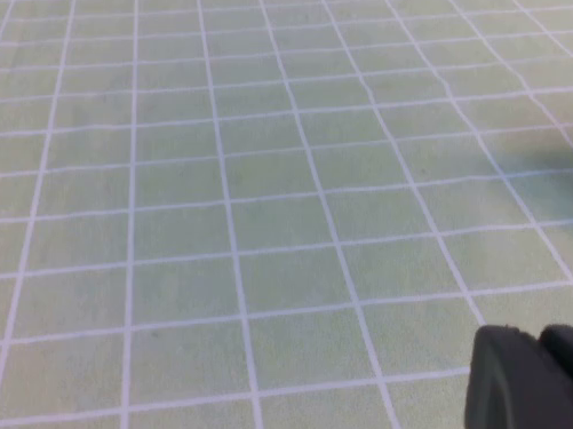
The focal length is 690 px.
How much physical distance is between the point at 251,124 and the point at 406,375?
192mm

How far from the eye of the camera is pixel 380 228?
328 millimetres

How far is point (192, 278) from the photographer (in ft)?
0.992

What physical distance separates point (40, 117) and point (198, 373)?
0.726 ft

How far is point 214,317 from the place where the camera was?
0.932 feet

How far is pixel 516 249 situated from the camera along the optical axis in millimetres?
315

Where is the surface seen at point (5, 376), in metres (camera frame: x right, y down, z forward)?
(-0.107, 0.062, 0.261)

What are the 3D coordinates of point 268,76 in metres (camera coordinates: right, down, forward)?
(-0.012, -0.089, 0.447)

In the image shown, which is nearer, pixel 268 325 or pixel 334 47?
pixel 268 325

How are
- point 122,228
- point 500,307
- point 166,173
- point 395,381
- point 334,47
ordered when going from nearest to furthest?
1. point 395,381
2. point 500,307
3. point 122,228
4. point 166,173
5. point 334,47

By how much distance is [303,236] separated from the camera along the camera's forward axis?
32.4 centimetres

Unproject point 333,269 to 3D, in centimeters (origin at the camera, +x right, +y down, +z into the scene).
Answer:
(2.1, 2.4, 30.6)

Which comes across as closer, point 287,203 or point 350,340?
point 350,340

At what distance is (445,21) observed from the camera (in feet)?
1.659

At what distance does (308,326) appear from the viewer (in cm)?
28.0

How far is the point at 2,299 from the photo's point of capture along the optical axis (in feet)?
0.962

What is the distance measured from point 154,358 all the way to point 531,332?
14.9 centimetres

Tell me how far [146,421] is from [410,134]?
0.223m

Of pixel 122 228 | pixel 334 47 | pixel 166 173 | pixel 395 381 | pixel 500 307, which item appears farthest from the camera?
pixel 334 47

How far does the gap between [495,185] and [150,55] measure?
249 mm

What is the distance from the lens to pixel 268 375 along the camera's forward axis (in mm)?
261

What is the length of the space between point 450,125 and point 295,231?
12.7 centimetres

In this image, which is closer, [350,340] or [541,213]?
[350,340]
